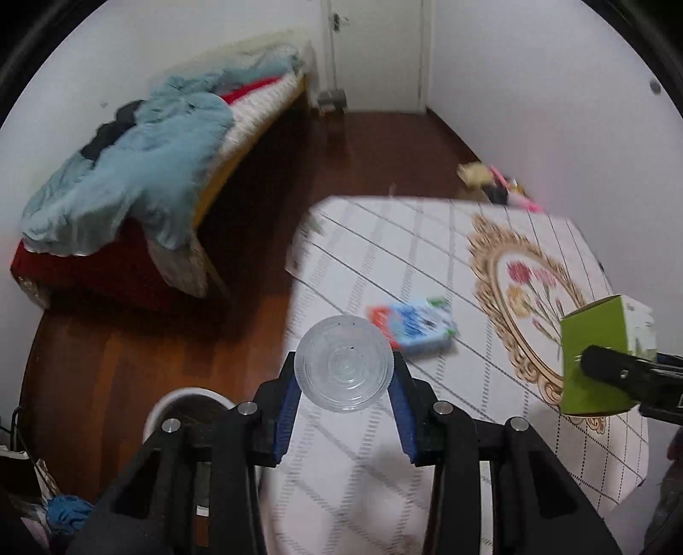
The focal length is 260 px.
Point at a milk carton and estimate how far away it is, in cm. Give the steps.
Position in the image: (412, 326)
Edges: (408, 302), (418, 354)
Span in pixels = √((418 - 408)² + (354 - 302)²) = 53 px
Actual span ≈ 5.6 cm
Depth = focal length × actual span / span in pixels = 260 × 5.6 / 53 = 27.5 cm
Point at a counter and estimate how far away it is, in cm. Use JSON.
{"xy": [384, 469], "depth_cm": 20.2}
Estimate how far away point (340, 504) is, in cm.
18.2
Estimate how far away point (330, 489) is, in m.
0.19
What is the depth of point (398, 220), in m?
0.40
